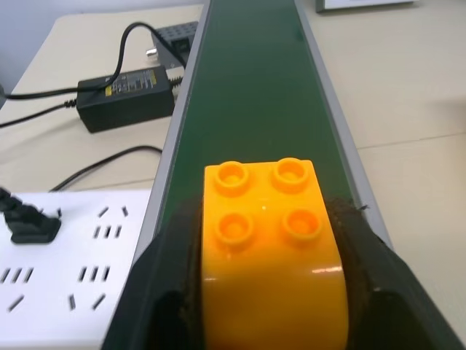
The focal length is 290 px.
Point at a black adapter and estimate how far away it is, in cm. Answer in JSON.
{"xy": [124, 103], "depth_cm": 28.8}
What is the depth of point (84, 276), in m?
0.172
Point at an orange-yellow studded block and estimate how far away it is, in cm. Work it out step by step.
Position in the image: (271, 248)
Edges: (200, 257), (338, 253)
Apparent size = sqrt((338 - 200)**2 + (257 - 253)**2) = 138 px
True size ~ 3.2 cm
Distance = focal length * true size / apparent size = 290 * 3.2 / 138 = 6.7 cm
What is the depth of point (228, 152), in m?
0.158
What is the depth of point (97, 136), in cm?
29.7
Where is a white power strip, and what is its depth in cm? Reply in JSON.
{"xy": [58, 277], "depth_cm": 17.2}
